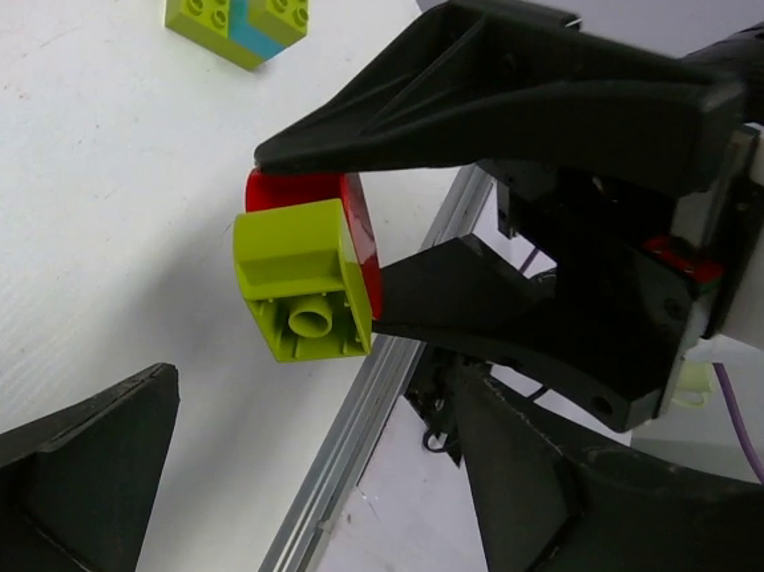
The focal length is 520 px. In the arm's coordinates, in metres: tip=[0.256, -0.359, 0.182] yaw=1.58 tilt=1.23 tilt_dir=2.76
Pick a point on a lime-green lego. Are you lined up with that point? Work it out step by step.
Lime-green lego: pixel (299, 276)
Going straight down, the gripper lands at: (82, 389)
Error right in the picture ≈ -0.007 m (measured parallel to the ground, though from here the point appears right of the landing spot)
Error up in the picture ≈ 0.028 m
Picture right, in the arm's axes = (cos(yaw), sin(yaw)) = (cos(1.58), sin(1.58)) = (-0.009, 1.000)
Picture up, in the arm's axes = (-sin(yaw), cos(yaw)) = (-1.000, -0.009)
Move = error right × picture right + error up × picture up = -0.007 × (-0.009, 1.000) + 0.028 × (-1.000, -0.009) = (-0.028, -0.007) m
Goal = tip + move = (0.256, -0.359) + (-0.028, -0.007) = (0.228, -0.366) m
Length of the move = √((-0.028)² + (-0.007)²) = 0.029 m
Lined up (within 0.02 m)? 0.029 ≥ 0.02, so no
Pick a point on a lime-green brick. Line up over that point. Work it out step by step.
Lime-green brick: pixel (199, 17)
Going straight down, the gripper lands at: (82, 389)
Error right in the picture ≈ 0.037 m
Error up in the picture ≈ 0.219 m
Picture right, in the arm's axes = (cos(yaw), sin(yaw)) = (cos(1.58), sin(1.58)) = (-0.009, 1.000)
Picture up, in the arm's axes = (-sin(yaw), cos(yaw)) = (-1.000, -0.009)
Move = error right × picture right + error up × picture up = 0.037 × (-0.009, 1.000) + 0.219 × (-1.000, -0.009) = (-0.219, 0.035) m
Goal = tip + move = (0.256, -0.359) + (-0.219, 0.035) = (0.037, -0.324) m
Length of the move = √((-0.219)² + 0.035²) = 0.222 m
Already lined up (within 0.02 m)? 0.222 ≥ 0.02, so no
